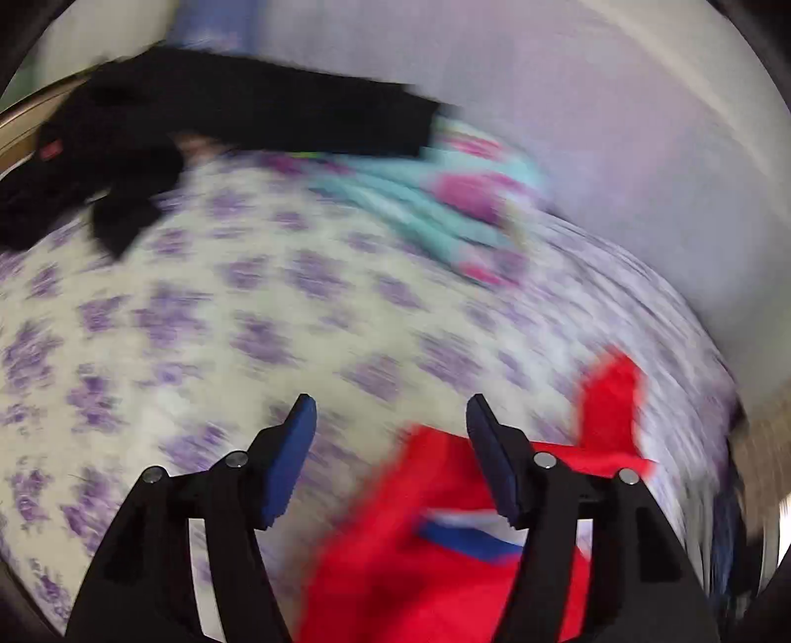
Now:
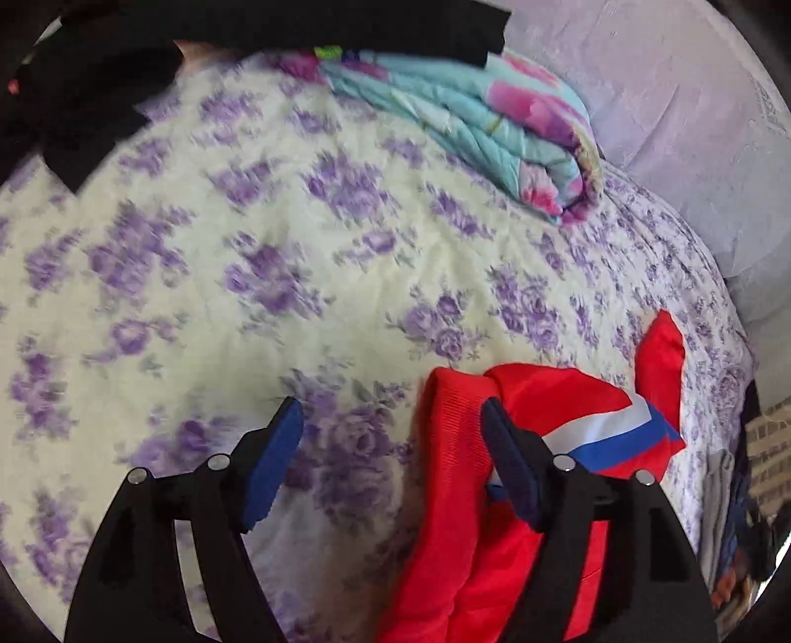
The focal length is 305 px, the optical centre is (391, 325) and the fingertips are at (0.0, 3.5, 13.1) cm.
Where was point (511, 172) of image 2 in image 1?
[450, 252]
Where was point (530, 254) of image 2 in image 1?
[461, 320]
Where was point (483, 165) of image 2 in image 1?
[429, 248]
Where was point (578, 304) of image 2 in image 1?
[511, 357]
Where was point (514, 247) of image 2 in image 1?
[447, 315]
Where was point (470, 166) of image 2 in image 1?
[418, 250]
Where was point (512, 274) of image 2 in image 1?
[444, 338]
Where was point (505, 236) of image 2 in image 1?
[439, 307]
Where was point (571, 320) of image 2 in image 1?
[501, 372]
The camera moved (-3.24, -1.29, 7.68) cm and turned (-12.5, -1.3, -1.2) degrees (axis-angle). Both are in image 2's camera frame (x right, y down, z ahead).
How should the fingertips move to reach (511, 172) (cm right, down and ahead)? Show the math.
Match in image 1: (450, 252)
Lens distortion: too large to triangulate
Estimated depth: about 25.8 cm
Right of the camera: about 12.0 cm
Down from the camera: about -15.2 cm
From the fingertips = (right, down, depth) - fingertips = (12.0, -15.2, 25.8) - (0.0, 3.5, 13.1) = (12.0, -18.7, 12.7) cm
If I closed now, would that point be between the fingertips? no
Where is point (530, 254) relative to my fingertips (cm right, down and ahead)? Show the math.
Match in image 1: (461, 320)
Lens distortion: too large to triangulate
Estimated depth: about 23.4 cm
Right of the camera: about 11.8 cm
Down from the camera: about -6.0 cm
From the fingertips = (right, down, depth) - fingertips = (11.8, -6.0, 23.4) - (0.0, 3.5, 13.1) = (11.8, -9.5, 10.3) cm
If I closed now, would that point be between the fingertips? no
